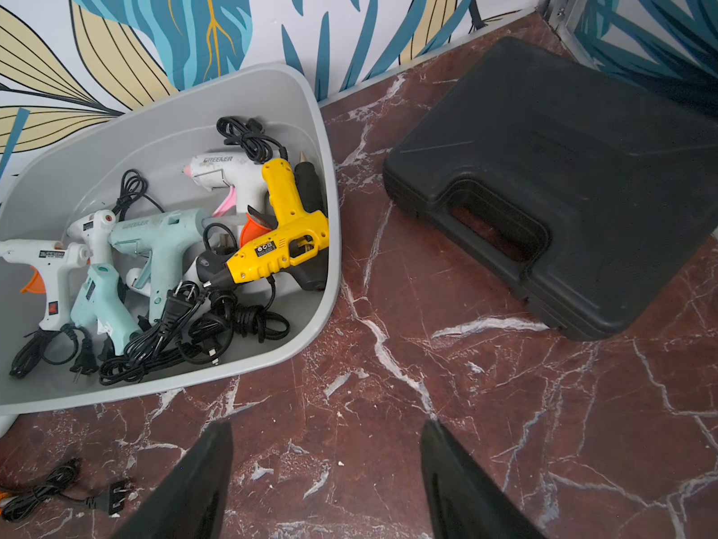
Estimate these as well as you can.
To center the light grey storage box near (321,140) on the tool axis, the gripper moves 0.5 centimeters to the left and 5.7 centimeters up.
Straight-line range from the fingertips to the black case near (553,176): 27.5 centimeters.
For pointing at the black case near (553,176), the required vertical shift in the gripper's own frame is up.
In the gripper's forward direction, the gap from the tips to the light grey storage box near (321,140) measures 25.7 centimeters.
